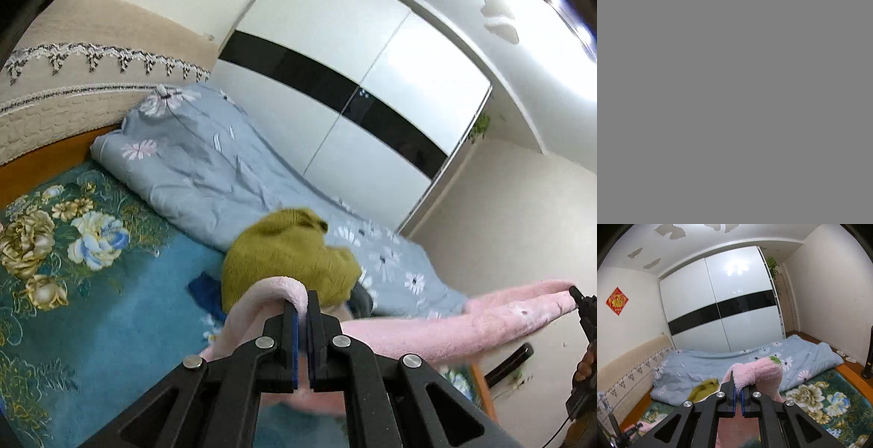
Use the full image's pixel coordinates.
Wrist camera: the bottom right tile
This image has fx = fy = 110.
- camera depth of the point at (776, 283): 274 cm.
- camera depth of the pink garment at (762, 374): 10 cm.
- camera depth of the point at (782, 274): 261 cm.
